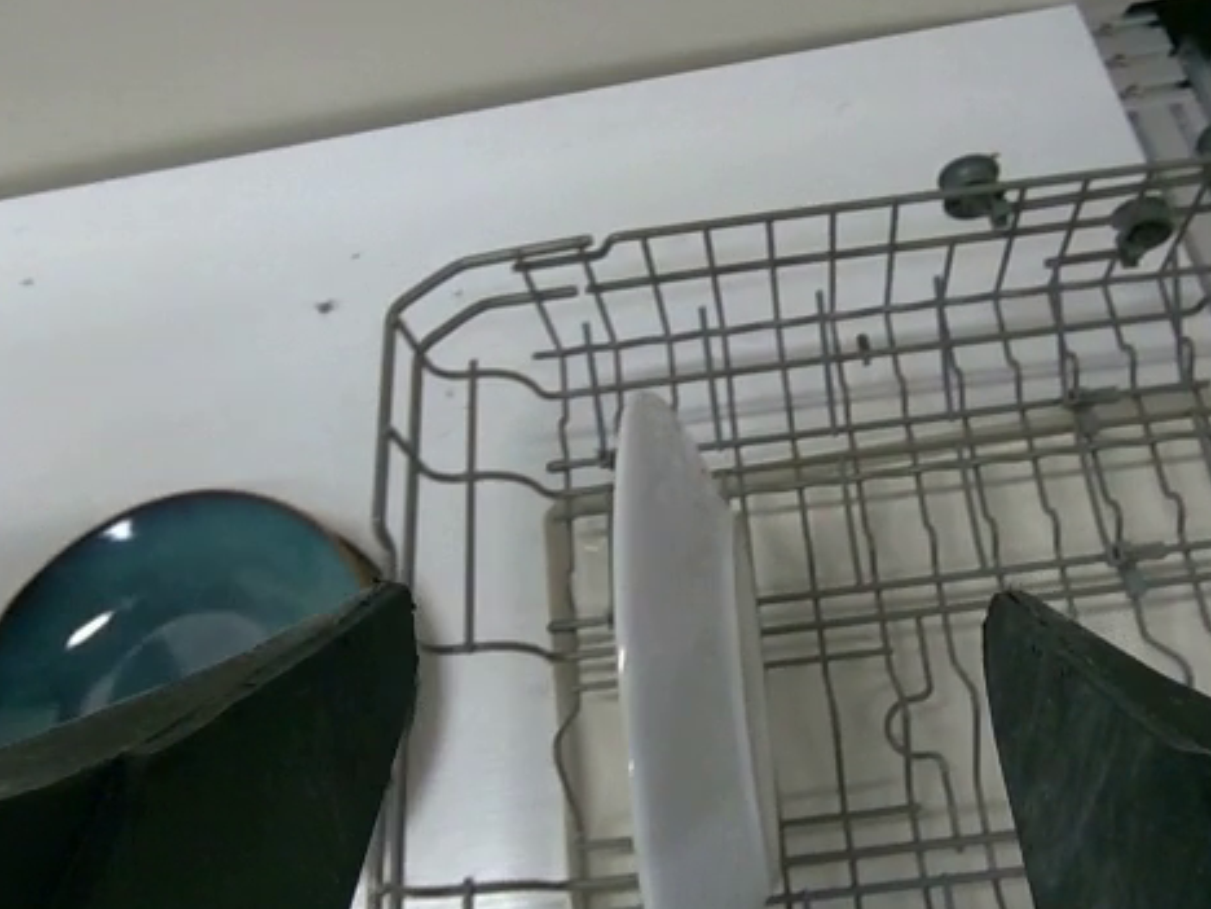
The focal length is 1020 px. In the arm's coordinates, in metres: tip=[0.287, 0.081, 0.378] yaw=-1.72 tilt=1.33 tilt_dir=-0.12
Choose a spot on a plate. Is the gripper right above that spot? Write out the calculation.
Plate: at (687, 607)
Going straight down, the gripper lands at: (817, 854)
Offset right in the image: about -0.024 m
Offset up in the image: about 0.045 m
Image right, in the arm's axes = (cos(yaw), sin(yaw)) = (cos(-1.72), sin(-1.72)) = (-0.149, -0.989)
Image up, in the arm's axes = (-sin(yaw), cos(yaw)) = (0.989, -0.149)
Move = offset right * image right + offset up * image up = -0.024 * (-0.149, -0.989) + 0.045 * (0.989, -0.149) = (0.048, 0.017) m
New position = tip + move = (0.287, 0.081) + (0.048, 0.017) = (0.335, 0.098) m
Distance to move = sqrt(0.048^2 + 0.017^2) = 0.051 m
Lined up (within 0.02 m)? 0.051 >= 0.02, so no
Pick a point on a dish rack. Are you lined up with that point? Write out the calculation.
Dish rack: at (1129, 397)
Going straight down, the gripper lands at: (817, 854)
Offset right in the image: about 0.162 m
Offset up in the image: about 0.214 m
Image right, in the arm's axes = (cos(yaw), sin(yaw)) = (cos(-1.72), sin(-1.72)) = (-0.149, -0.989)
Image up, in the arm's axes = (-sin(yaw), cos(yaw)) = (0.989, -0.149)
Move = offset right * image right + offset up * image up = 0.162 * (-0.149, -0.989) + 0.214 * (0.989, -0.149) = (0.188, -0.192) m
New position = tip + move = (0.287, 0.081) + (0.188, -0.192) = (0.475, -0.111) m
Distance to move = sqrt(0.188^2 + (-0.192)^2) = 0.269 m
Lined up (within 0.02 m)? 0.269 >= 0.02, so no
